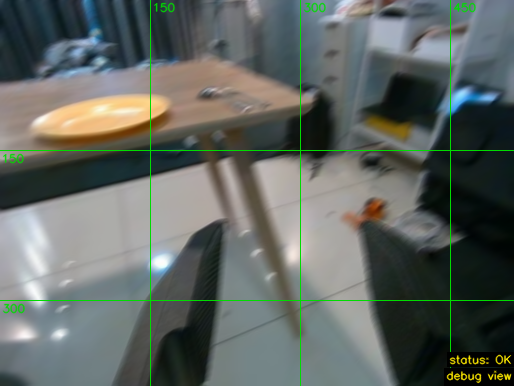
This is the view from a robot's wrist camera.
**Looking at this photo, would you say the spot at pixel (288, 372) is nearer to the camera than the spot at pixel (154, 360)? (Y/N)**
N

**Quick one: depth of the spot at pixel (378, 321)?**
Approx. 9.4 cm

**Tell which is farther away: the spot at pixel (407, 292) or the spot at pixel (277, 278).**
The spot at pixel (277, 278)

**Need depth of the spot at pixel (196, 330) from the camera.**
Approx. 6.8 cm

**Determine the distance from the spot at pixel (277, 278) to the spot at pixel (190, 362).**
Approx. 77.6 cm

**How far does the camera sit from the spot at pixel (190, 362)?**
Approx. 6.7 cm

